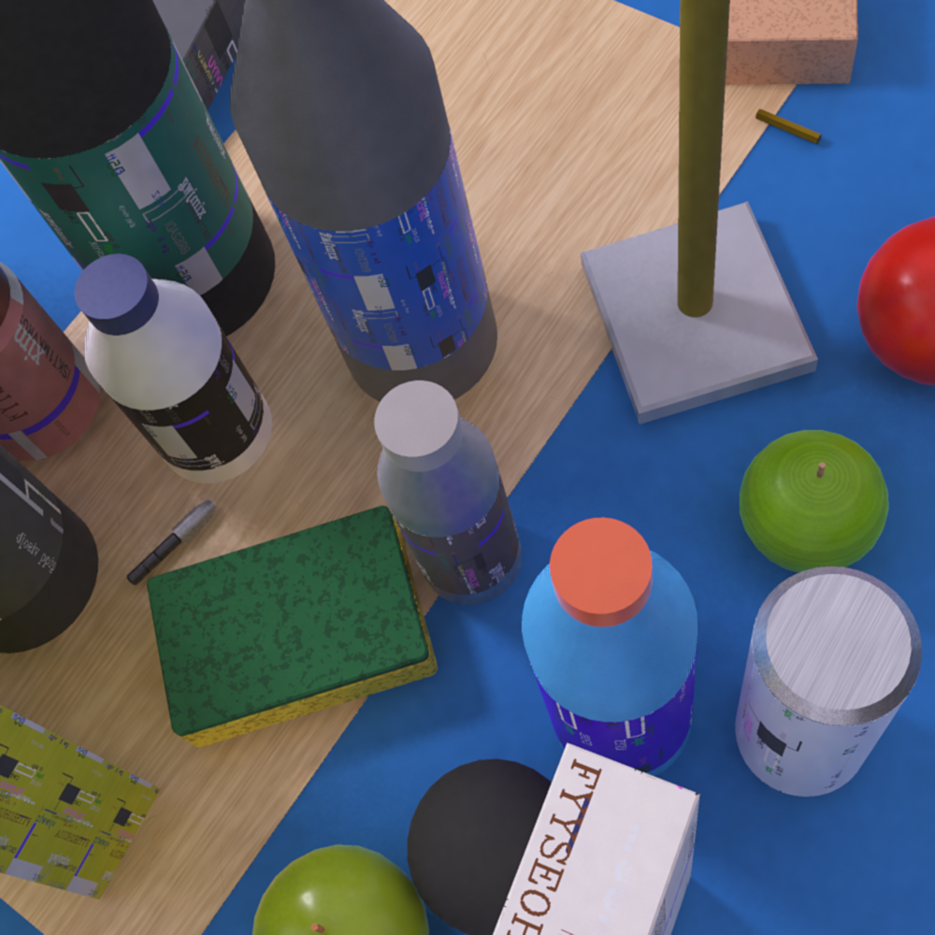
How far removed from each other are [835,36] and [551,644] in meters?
0.38

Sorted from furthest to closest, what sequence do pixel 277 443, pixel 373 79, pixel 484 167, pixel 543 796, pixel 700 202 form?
pixel 484 167 > pixel 277 443 > pixel 700 202 > pixel 543 796 > pixel 373 79

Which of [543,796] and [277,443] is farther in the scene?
[277,443]

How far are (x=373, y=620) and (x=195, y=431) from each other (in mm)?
116

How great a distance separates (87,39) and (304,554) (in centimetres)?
22.6

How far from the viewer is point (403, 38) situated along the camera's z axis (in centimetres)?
45.2

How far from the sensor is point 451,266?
538mm

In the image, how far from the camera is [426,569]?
21.74 inches

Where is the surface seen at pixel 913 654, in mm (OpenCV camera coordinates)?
(141, 59, 414)

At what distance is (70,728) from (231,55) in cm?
37.8

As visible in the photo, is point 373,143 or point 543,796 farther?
point 543,796

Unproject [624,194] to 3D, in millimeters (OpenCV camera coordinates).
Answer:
(79, -137, 658)

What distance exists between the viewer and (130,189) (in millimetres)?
544

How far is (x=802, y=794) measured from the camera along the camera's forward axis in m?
0.52

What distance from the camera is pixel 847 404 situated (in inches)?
23.45

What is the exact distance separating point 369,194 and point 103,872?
0.30 meters

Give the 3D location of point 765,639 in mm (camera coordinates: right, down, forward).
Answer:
(96, 55, 422)

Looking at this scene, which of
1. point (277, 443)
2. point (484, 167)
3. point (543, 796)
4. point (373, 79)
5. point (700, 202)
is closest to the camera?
point (373, 79)

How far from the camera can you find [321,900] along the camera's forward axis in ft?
1.57

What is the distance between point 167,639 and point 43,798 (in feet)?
0.33

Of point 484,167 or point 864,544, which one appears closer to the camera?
point 864,544

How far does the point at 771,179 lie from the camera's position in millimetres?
651

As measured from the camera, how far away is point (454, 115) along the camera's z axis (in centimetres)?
69.3
